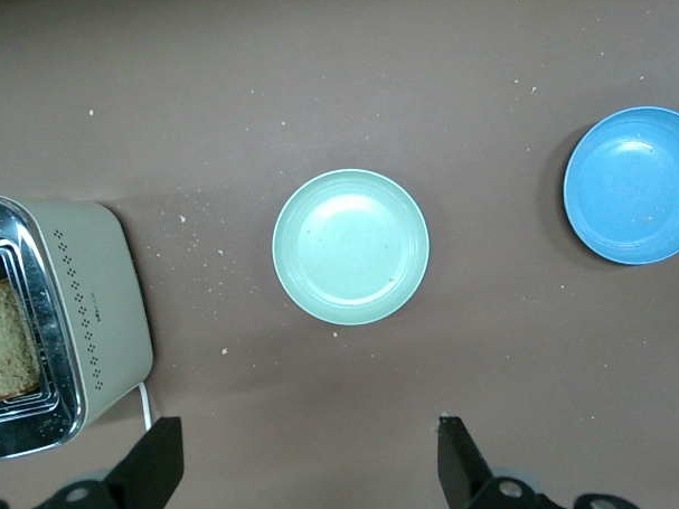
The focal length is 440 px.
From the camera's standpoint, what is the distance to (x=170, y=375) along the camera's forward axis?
0.588 m

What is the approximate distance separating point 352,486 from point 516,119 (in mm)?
547

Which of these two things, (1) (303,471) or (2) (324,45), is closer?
(2) (324,45)

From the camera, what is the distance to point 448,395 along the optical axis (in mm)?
594

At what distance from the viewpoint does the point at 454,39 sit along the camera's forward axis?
555 millimetres

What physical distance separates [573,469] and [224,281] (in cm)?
55.6

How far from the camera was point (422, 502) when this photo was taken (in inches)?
23.89

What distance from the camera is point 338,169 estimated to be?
0.567 meters

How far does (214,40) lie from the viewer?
1.810 feet

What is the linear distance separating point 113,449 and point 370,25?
2.188ft

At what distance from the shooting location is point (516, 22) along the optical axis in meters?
0.554

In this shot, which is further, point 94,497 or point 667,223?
point 667,223

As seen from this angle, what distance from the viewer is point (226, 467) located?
1.968 feet

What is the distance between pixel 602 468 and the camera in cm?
60.5

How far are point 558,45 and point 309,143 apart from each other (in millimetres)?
345

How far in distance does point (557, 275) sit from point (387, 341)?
9.67 inches

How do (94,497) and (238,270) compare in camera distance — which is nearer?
(94,497)

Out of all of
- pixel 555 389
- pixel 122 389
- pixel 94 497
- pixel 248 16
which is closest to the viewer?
pixel 94 497

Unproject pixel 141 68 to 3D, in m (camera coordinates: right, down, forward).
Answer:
(-0.253, -0.237, 0.554)

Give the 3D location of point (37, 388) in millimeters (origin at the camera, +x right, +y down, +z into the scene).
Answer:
(-289, 129, 409)

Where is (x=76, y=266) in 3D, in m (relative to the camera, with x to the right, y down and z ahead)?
(-0.268, 0.013, 0.438)

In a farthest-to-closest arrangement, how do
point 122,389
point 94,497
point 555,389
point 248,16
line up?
1. point 555,389
2. point 248,16
3. point 122,389
4. point 94,497

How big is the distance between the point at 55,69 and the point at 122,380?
0.402 meters
